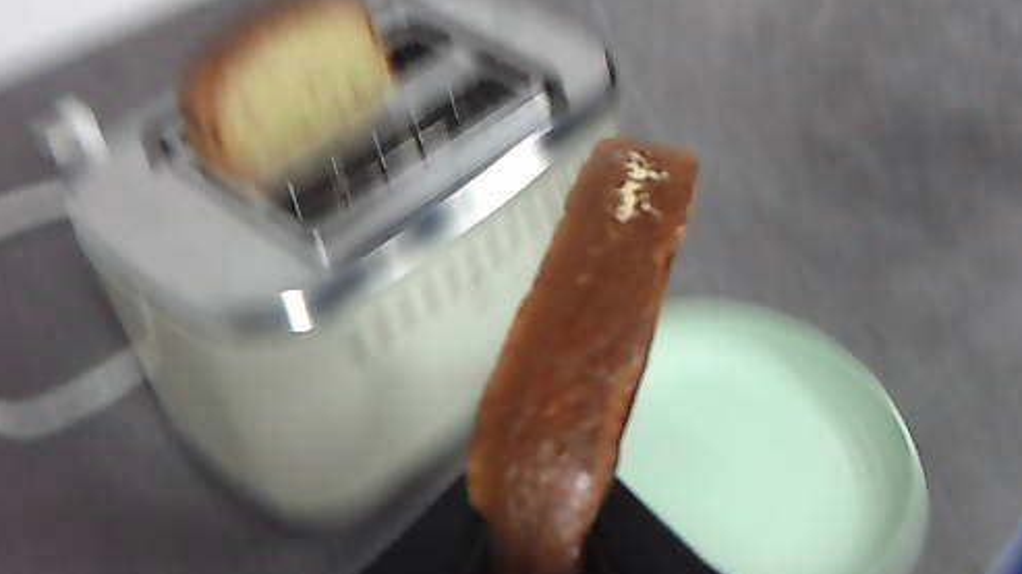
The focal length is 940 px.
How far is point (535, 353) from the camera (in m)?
0.11
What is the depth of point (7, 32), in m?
0.75
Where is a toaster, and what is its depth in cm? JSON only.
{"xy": [336, 313], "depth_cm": 36.4}
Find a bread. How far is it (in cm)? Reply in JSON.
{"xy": [573, 376], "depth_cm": 10.6}
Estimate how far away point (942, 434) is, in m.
0.54
